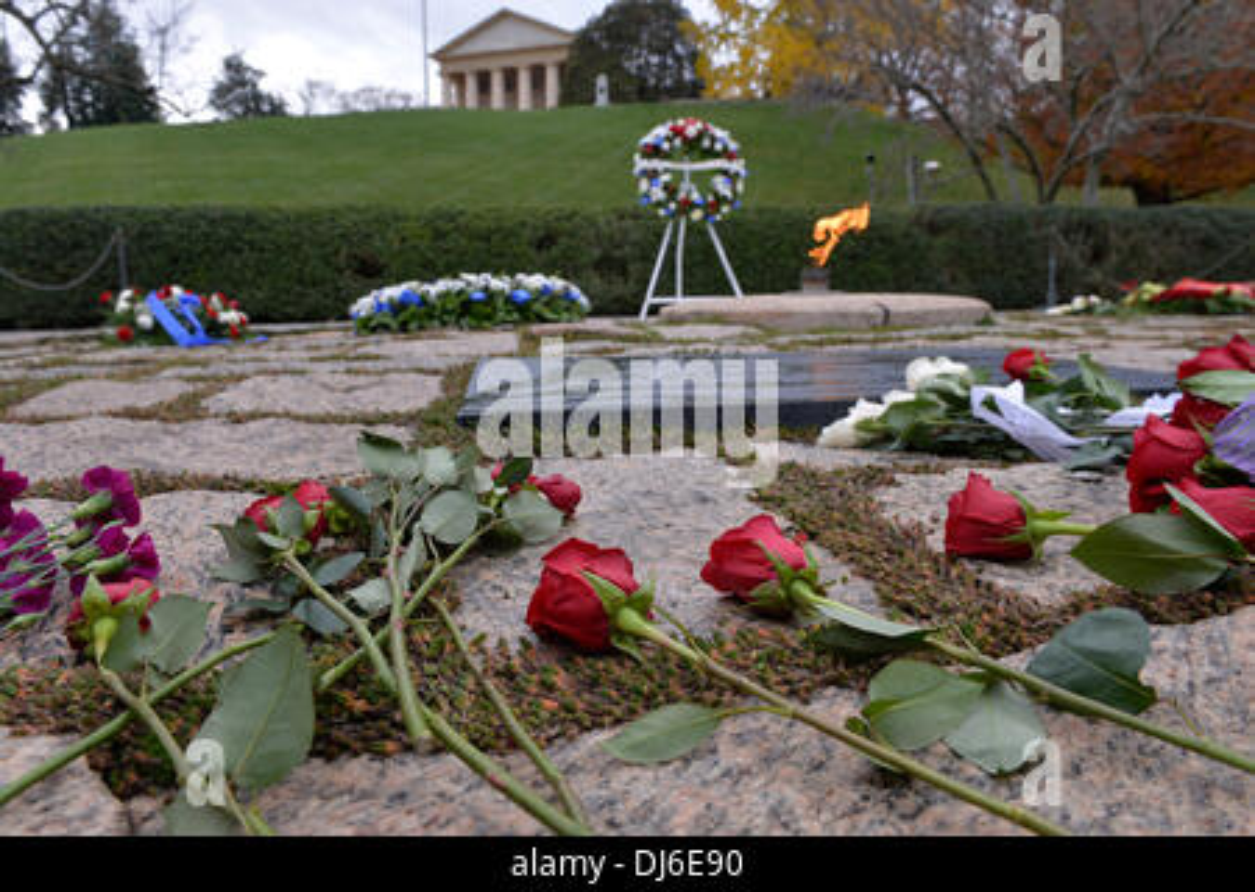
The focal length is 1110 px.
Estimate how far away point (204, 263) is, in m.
6.658
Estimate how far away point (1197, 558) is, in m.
0.798
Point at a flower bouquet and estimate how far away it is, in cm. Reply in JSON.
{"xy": [469, 305], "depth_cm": 477.6}
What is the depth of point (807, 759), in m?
0.728
